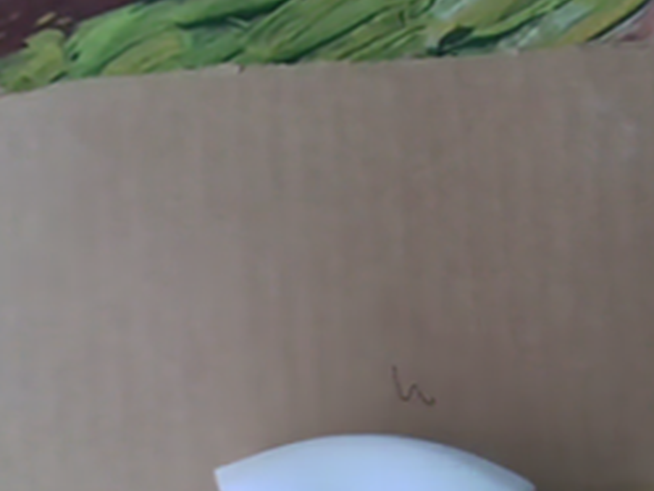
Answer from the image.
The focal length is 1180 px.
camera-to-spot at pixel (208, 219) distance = 29.2 cm
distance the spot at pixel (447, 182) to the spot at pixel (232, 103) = 5.6 cm
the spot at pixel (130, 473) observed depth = 28.6 cm
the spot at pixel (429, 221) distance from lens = 28.8 cm
